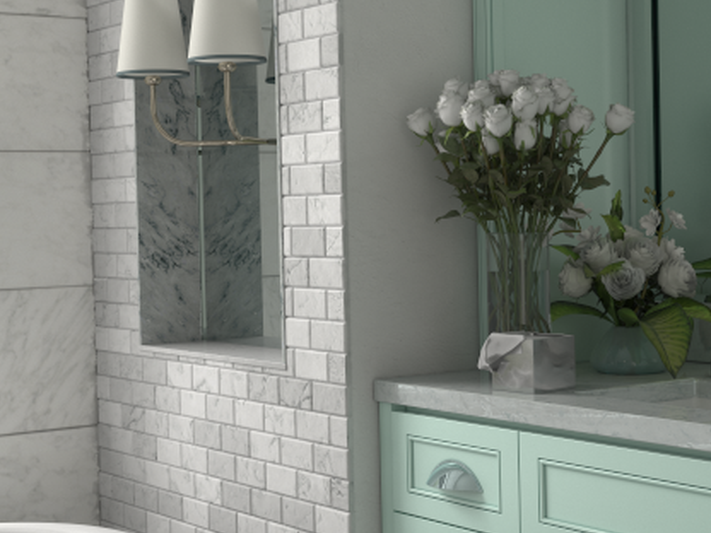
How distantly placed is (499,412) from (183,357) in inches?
44.1

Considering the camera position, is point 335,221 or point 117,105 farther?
point 117,105

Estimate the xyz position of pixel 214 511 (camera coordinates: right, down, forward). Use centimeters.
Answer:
(-34, 59, 365)

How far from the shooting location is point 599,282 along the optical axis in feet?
10.5

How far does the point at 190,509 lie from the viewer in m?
3.75

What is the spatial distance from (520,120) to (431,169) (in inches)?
14.0

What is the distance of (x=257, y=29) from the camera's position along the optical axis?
3.41 m

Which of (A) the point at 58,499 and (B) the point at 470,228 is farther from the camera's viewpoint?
(A) the point at 58,499

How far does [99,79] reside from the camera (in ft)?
13.4

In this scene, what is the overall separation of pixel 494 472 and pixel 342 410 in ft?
1.35

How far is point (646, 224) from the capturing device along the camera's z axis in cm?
318

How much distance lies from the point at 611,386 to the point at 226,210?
130 cm

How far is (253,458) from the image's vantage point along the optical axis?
3.50 metres

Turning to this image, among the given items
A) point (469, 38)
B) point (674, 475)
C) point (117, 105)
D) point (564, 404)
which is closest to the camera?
point (674, 475)

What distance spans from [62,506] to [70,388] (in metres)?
0.32

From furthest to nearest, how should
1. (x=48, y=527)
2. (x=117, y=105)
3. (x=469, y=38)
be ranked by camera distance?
1. (x=117, y=105)
2. (x=48, y=527)
3. (x=469, y=38)

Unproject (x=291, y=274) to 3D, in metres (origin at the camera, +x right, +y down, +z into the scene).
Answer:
(-0.14, 0.02, 3.33)

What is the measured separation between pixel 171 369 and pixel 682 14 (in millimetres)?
1509

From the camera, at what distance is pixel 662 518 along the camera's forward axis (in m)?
2.56

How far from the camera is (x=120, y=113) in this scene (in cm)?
398

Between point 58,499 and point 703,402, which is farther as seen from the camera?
point 58,499

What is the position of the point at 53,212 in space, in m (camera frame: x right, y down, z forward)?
(-0.81, -0.15, 4.08)

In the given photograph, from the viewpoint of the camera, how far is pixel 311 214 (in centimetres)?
325
